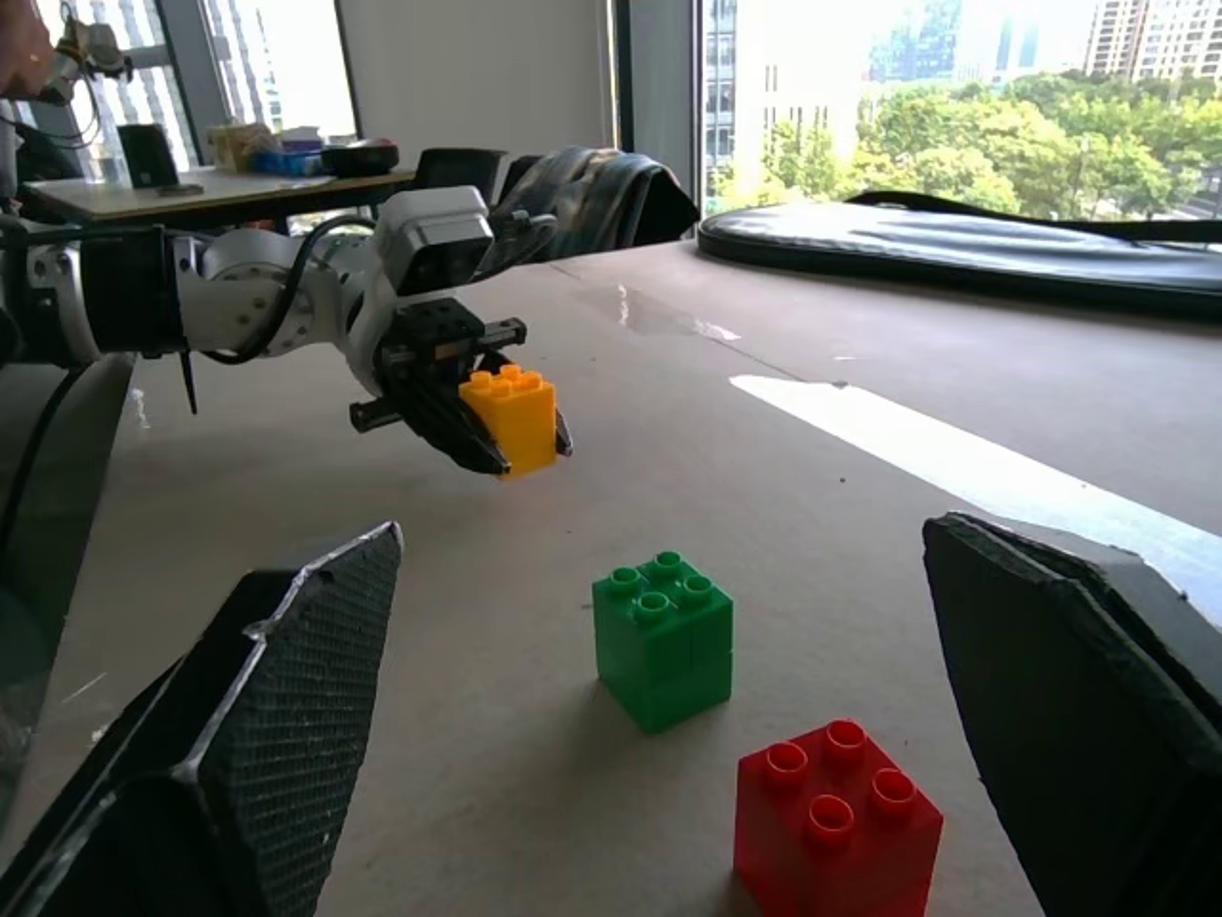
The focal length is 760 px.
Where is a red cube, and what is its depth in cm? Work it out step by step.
Pixel: (833, 822)
Opposite edges: (737, 818), (942, 818)
Size in pixels = 942 - 737 = 205 px
Actual size ≈ 4.4 cm
Distance from the camera = focal length × actual size / size in pixels = 760 × 4.4 / 205 = 16.3 cm
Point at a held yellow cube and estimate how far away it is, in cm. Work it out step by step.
Pixel: (512, 415)
Opposite edges: (497, 372), (547, 465)
Size in pixels = √((547 - 497)² + (465 - 372)²) = 106 px
Actual size ≈ 5.1 cm
Distance from the camera = focal length × actual size / size in pixels = 760 × 5.1 / 106 = 36.6 cm
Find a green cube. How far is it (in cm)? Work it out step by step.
Pixel: (661, 637)
Opposite edges: (659, 553), (670, 726)
Size in pixels = √((670 - 659)² + (726 - 553)²) = 173 px
Actual size ≈ 5.2 cm
Distance from the camera = focal length × actual size / size in pixels = 760 × 5.2 / 173 = 22.8 cm
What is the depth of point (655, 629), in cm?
21.4
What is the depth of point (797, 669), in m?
0.24
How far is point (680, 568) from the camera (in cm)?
23.4
